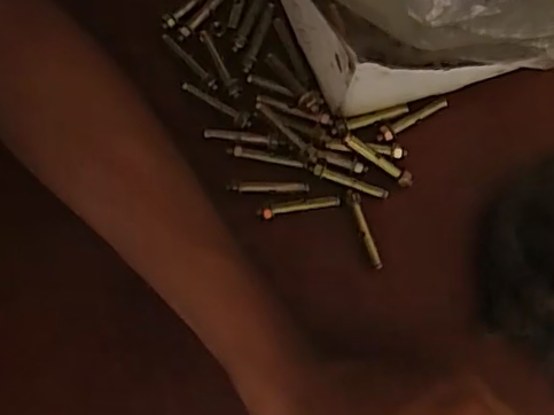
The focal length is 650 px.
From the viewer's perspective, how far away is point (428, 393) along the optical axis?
0.299 m

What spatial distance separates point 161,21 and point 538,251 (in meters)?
0.250

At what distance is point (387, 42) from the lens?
347mm

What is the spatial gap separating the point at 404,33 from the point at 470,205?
11.8cm

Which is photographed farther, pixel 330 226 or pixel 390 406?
pixel 330 226

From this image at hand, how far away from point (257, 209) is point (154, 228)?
7.2 cm

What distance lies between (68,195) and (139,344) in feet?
0.318

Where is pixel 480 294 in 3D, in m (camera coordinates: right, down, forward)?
(0.110, 0.047, 0.351)

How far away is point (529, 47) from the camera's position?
1.029ft

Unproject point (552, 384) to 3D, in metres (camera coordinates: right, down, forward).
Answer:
(0.148, 0.096, 0.347)

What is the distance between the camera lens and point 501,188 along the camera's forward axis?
1.230 feet

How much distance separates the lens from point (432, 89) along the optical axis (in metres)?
0.356

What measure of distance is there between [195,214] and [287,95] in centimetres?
10.2

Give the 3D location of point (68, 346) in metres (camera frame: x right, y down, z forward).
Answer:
(-0.119, 0.079, 0.375)

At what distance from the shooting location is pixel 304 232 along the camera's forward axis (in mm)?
370

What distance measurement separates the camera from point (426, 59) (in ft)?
1.084

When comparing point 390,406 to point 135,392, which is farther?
point 135,392

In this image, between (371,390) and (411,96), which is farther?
(411,96)

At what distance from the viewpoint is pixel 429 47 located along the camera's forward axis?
31.4cm

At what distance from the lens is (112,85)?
1.114 ft

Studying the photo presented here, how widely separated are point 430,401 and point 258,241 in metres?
0.129
